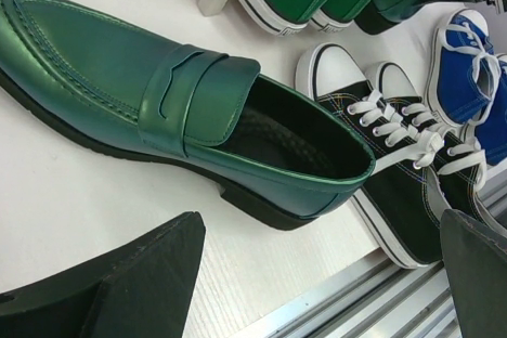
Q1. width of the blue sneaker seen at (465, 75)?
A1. 9.1 centimetres

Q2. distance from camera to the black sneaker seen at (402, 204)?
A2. 41.0 centimetres

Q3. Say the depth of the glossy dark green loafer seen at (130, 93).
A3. 26.5 centimetres

